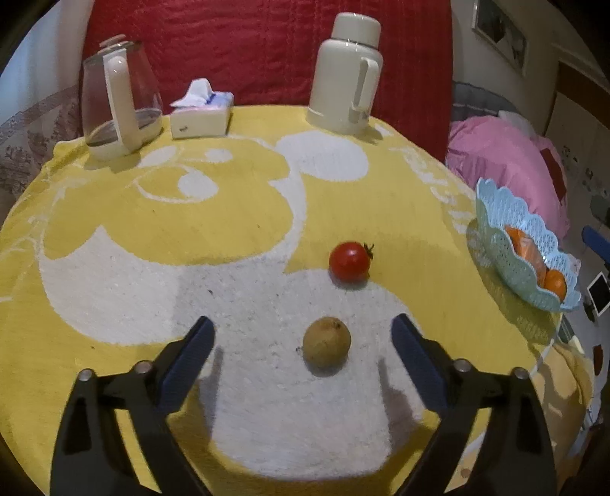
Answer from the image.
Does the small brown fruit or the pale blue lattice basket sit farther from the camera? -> pale blue lattice basket
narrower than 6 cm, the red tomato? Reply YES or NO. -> YES
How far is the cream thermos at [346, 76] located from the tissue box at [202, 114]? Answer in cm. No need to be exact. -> 25
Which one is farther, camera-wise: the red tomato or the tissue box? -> tissue box
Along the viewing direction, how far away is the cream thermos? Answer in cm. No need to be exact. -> 31
